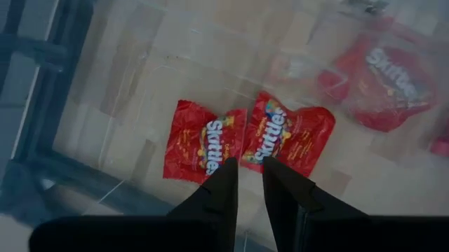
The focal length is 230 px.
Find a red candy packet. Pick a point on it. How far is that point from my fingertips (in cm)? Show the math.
Where the fingertips would meet: pixel (247, 167), depth ≈ 11.0 cm
Red candy packet: pixel (206, 135), depth ≈ 20.5 cm
Forward = object depth − fingertip depth = 20.5 − 11.0 = 9.5 cm
Right of the fingertips ≈ -2.8 cm
Down from the fingertips ≈ -1.2 cm
Total distance = √(forward² + right² + down²) = √(9.5² + (-2.8)² + (-1.2)²) = 10.0 cm
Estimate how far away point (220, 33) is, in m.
0.211
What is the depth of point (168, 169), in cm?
22.3
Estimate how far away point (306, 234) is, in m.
0.059
